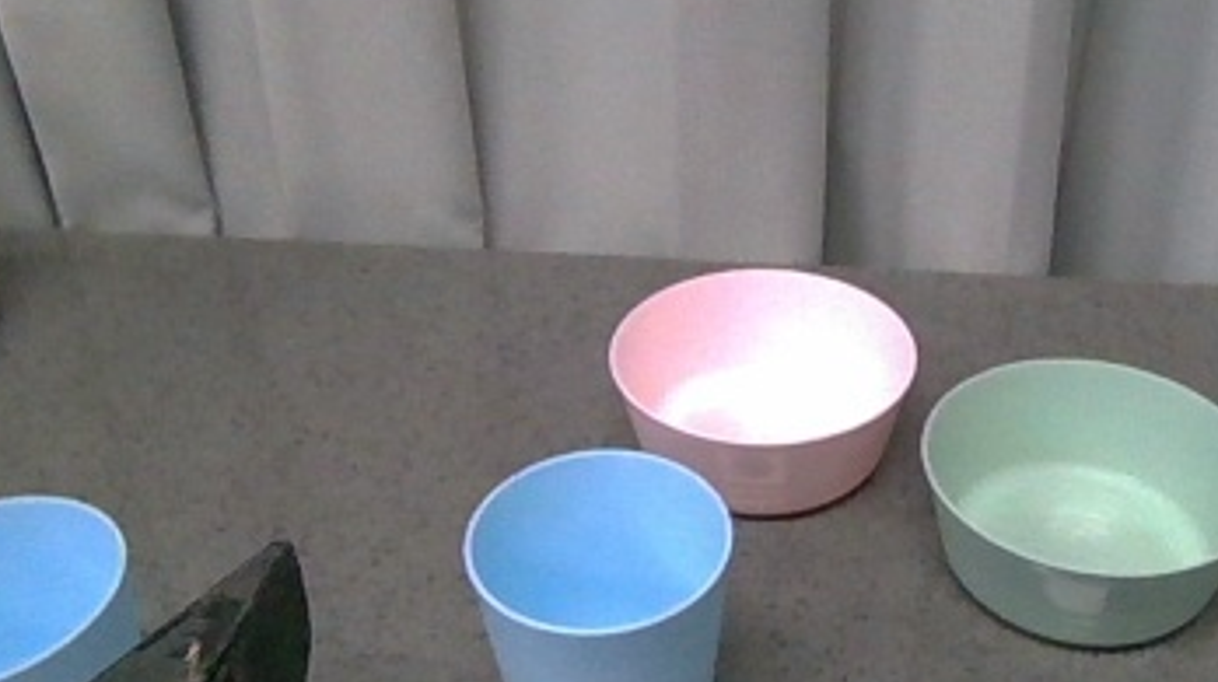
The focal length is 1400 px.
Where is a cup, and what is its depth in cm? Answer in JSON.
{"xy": [600, 550], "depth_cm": 44.8}
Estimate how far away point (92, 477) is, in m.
0.558
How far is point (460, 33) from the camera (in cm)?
66.6
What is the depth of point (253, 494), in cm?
54.8
